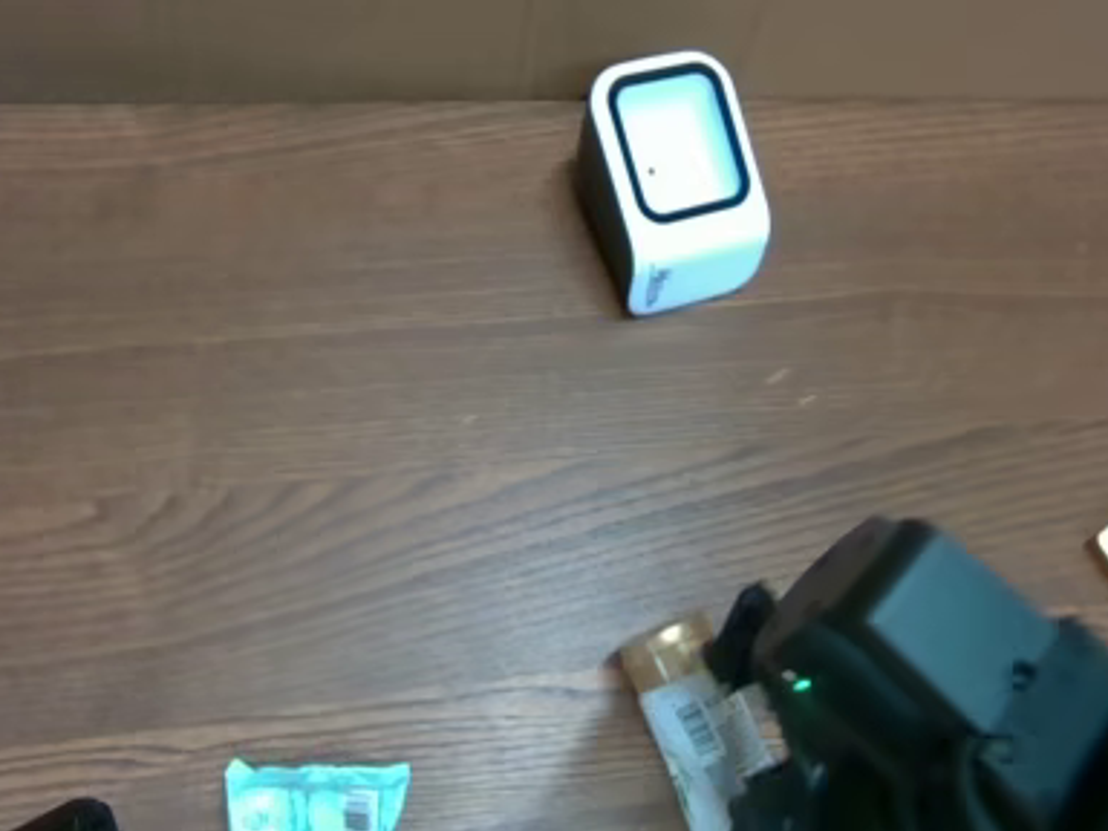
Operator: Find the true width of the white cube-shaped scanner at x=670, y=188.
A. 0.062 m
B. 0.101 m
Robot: B
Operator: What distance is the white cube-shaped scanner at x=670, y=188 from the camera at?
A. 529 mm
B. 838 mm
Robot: A
